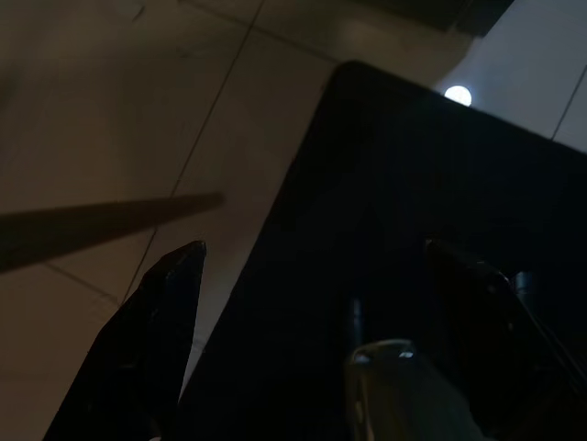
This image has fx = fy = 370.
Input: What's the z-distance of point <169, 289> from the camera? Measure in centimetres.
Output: Depth: 8 cm.
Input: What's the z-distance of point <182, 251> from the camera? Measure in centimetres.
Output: Depth: 10 cm.
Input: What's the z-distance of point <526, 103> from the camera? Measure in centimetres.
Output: Depth: 65 cm.
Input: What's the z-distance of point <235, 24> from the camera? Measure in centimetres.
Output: Depth: 72 cm.
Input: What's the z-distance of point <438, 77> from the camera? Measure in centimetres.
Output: Depth: 66 cm.
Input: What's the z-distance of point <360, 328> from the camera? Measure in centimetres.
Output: Depth: 64 cm.
